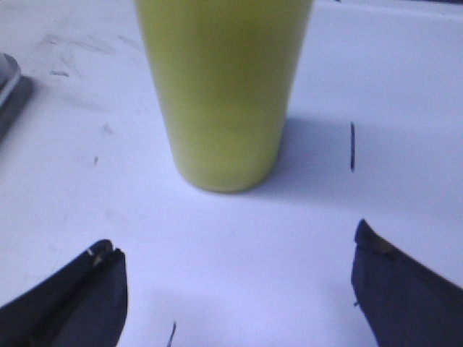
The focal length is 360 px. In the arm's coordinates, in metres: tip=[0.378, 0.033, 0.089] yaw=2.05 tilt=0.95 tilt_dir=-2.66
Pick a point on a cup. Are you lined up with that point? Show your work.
Cup: at (224, 56)
Where the gripper would land, going straight down: (240, 311)
Gap right in the image ≈ -0.003 m
Gap up in the image ≈ 0.058 m
Image right, in the arm's axes = (cos(yaw), sin(yaw)) = (cos(2.05), sin(2.05)) = (-0.461, 0.887)
Image up, in the arm's axes = (-sin(yaw), cos(yaw)) = (-0.887, -0.461)
Move = gap right · image right + gap up · image up = -0.003 · (-0.461, 0.887) + 0.058 · (-0.887, -0.461) = (-0.050, -0.029) m
New position = tip + move = (0.378, 0.033) + (-0.050, -0.029) = (0.328, 0.004) m
Length of the move = √((-0.050)² + (-0.029)²) = 0.058 m
Lined up (within 0.02 m)? 0.058 ≥ 0.02, so no
